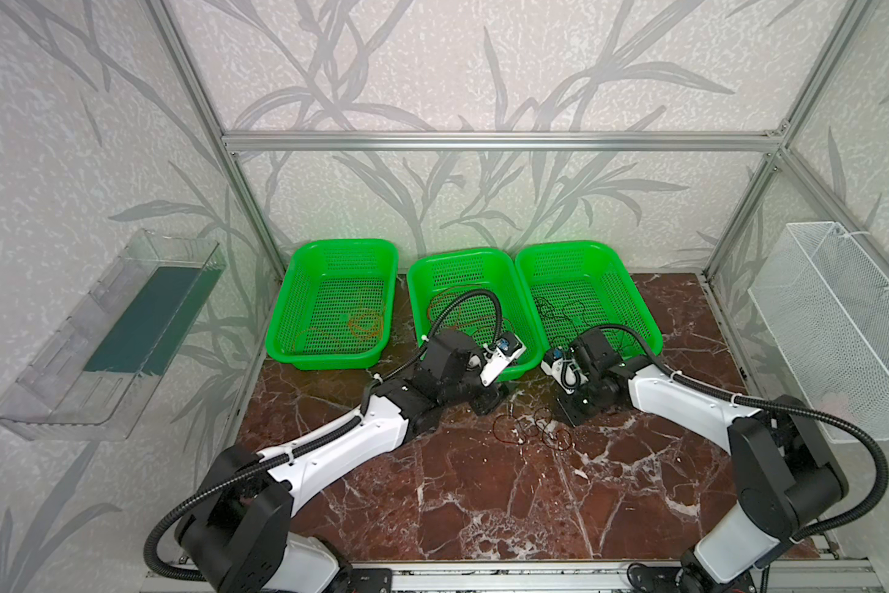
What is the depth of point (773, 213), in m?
1.038
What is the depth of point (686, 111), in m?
0.943
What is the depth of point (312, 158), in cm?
101.4
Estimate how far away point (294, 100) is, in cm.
92.0
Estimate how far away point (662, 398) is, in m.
0.613
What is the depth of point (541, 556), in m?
0.792
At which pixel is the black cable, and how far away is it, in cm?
(554, 309), 114.2 cm
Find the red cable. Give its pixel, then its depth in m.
(429, 308), 1.159 m
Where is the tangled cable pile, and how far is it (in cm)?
(531, 429), 95.0 cm
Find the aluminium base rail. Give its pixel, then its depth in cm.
(867, 592), 77.0 cm
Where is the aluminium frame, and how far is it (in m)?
(776, 142), 0.965 m
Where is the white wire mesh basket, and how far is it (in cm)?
(883, 375), 61.5 cm
